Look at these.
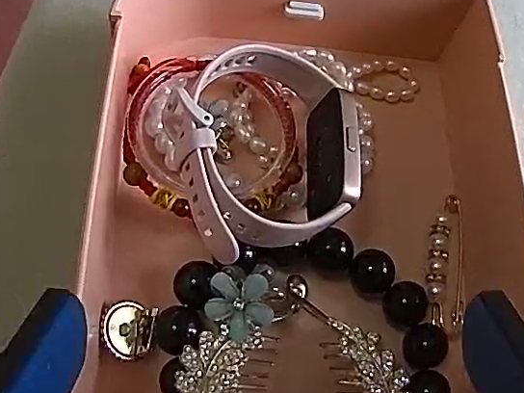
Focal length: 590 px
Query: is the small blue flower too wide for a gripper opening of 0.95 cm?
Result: yes
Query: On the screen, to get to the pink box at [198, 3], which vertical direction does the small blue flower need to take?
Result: up
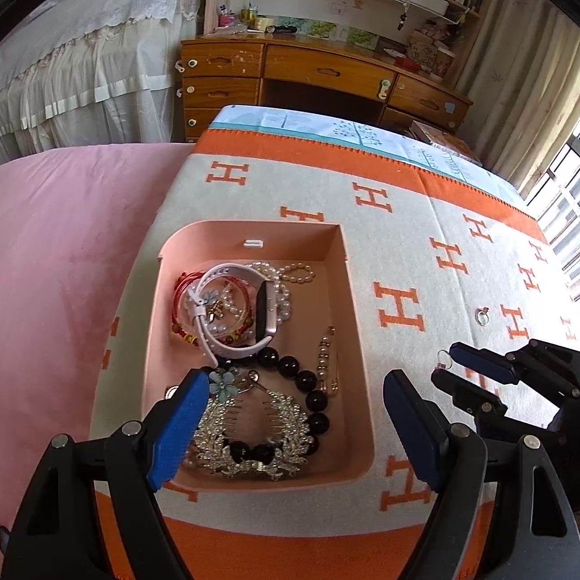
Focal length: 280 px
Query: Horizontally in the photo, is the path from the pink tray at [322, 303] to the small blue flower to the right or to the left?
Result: left
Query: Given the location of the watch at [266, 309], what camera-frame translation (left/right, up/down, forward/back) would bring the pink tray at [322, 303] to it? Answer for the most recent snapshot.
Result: left by 4.1 cm / down by 0.4 cm / back by 4.4 cm
